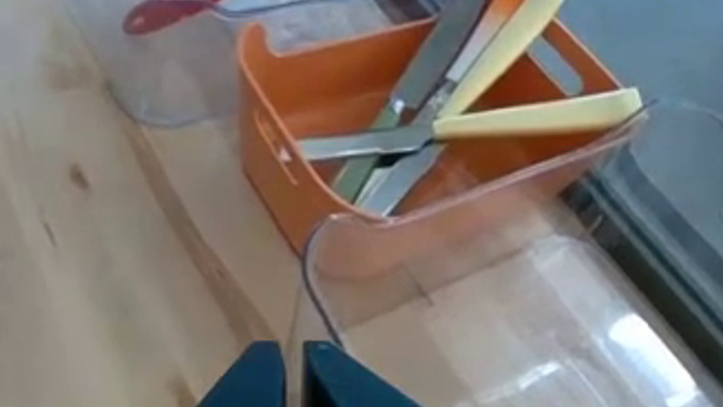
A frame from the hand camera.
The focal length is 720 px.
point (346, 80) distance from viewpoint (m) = 0.463
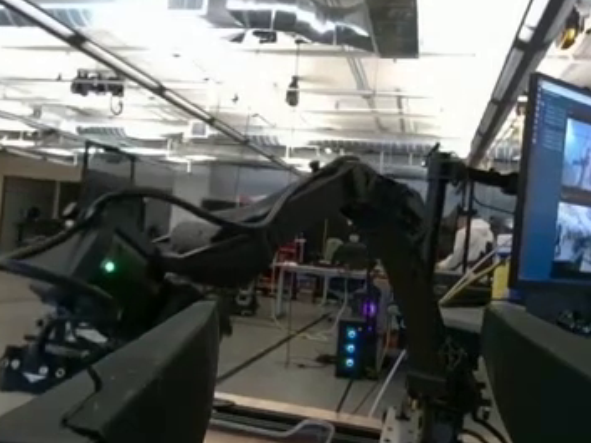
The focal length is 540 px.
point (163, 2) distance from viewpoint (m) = 3.382
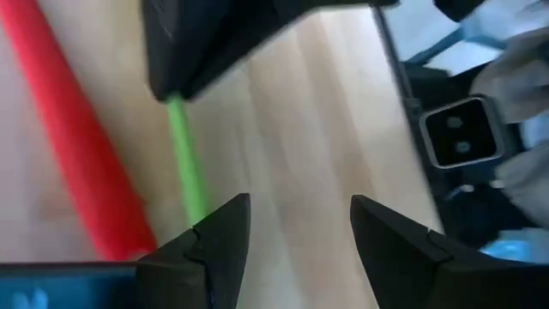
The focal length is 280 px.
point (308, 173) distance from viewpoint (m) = 0.148
